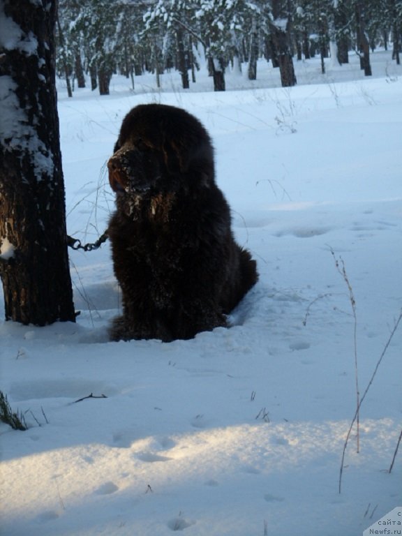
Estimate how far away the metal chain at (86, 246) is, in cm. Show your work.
Edge pixels: (67, 244), (108, 238)
True span ≈ 32.8 cm
Span in pixels = √((108 − 67)² + (244 − 238)²) = 41 px
Focal length ≈ 540 px
Depth = focal length × true span / span in pixels = 540 × 32.8 / 41 = 432.0 cm
